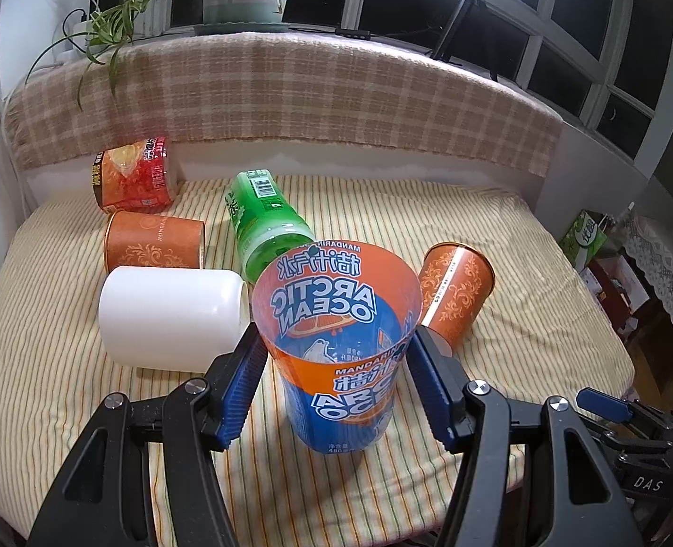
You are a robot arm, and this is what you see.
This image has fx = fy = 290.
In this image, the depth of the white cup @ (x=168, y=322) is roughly 150 mm.
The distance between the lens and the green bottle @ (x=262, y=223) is 222 mm.
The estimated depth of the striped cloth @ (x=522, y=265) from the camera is 340 mm.
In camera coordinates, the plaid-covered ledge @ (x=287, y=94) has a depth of 290 mm.
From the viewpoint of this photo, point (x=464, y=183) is 451 mm away.
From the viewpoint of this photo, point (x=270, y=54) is 248 mm away.
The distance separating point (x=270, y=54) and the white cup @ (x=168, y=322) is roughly 289 mm.
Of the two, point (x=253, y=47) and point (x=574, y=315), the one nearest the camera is point (x=253, y=47).
